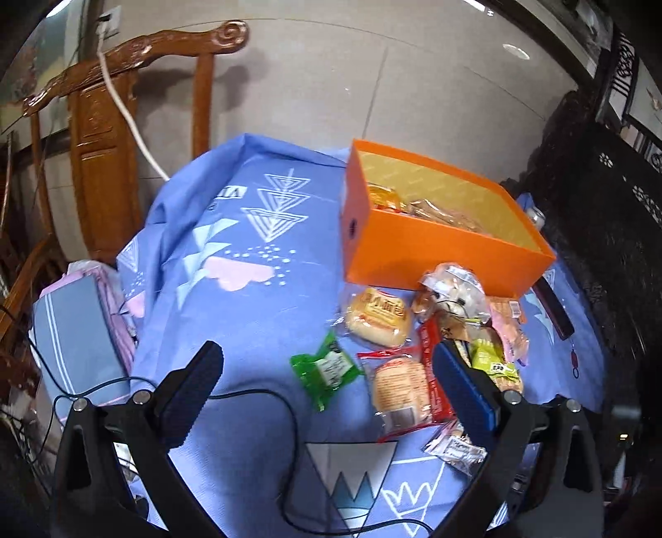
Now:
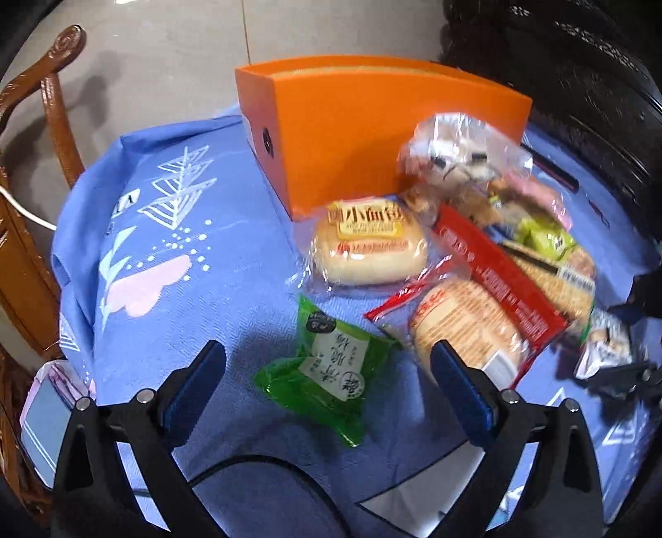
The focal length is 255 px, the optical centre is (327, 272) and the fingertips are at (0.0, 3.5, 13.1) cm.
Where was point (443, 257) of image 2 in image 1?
[414, 344]
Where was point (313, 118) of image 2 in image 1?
[384, 236]
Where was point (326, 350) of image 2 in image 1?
[331, 360]
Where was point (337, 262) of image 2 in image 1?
[355, 323]
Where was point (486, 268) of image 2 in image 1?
[432, 361]
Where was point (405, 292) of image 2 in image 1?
[383, 353]
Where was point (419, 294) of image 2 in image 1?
[389, 357]
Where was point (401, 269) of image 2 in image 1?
[386, 341]
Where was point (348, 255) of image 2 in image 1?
[362, 322]
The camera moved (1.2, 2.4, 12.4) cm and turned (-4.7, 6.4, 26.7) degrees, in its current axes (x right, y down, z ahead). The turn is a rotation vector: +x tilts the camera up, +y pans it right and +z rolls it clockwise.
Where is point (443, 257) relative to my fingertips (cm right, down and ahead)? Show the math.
In image 1: (414, 344)
Lens distortion: too large to triangulate
Depth ~ 16.0 cm
Right of the camera ~ 7.9 cm
Down from the camera ~ -1.0 cm
From the fingertips = (right, down, depth) - fingertips = (7.9, -1.0, 16.0) - (0.0, 3.5, 13.1) = (7.9, -4.5, 2.9) cm
Would the fingertips close on that exact spot? no
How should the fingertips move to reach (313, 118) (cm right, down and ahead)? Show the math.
In image 1: (384, 236)
Lens distortion: too large to triangulate
Depth ~ 14.2 cm
Right of the camera ~ -0.9 cm
Down from the camera ~ -9.9 cm
From the fingertips = (right, down, depth) - fingertips = (-0.9, -9.9, 14.2) - (0.0, 3.5, 13.1) = (-0.9, -13.4, 1.1) cm
Would the fingertips close on that exact spot? no
